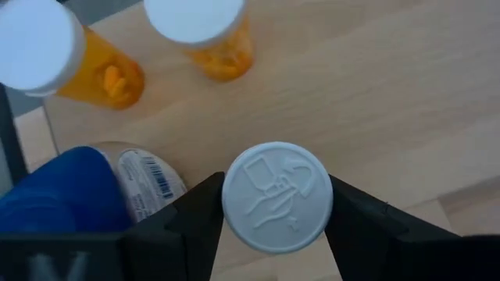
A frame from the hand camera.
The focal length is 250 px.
Operator: Reading the photo as a north-up map, which of the white cap near [276, 187] or the orange bottle near [63, 62] would you reach first when walking in from its northern edge?
Robot: the orange bottle
Operator: Looking from the camera, where would a wedge on the white cap near [276, 187] stop it from drifting sideways into the orange bottle near [63, 62], left or right?
Robot: left
Operator: Sorting the white cap near [276, 187] and the orange bottle near [63, 62] by pixel row counted from the top, largest first, which ends up first in the list: the orange bottle near [63, 62] or the white cap near [276, 187]?
Robot: the white cap
Operator: Would a gripper starting at the left edge of the image have more or less risk of hitting the orange bottle near [63, 62] than one at the right edge?
Robot: more
